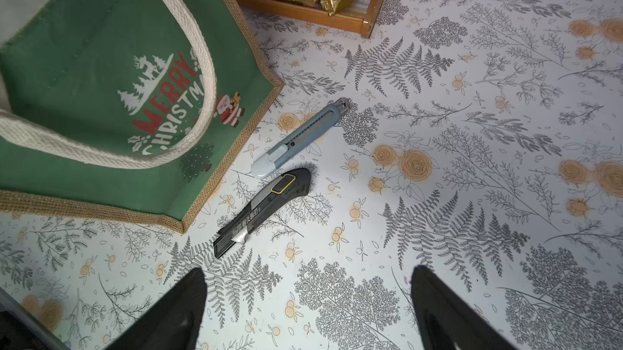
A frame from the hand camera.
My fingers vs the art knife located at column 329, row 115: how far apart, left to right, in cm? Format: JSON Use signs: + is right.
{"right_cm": 3.2}

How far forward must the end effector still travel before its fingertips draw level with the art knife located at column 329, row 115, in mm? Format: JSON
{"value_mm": 265}

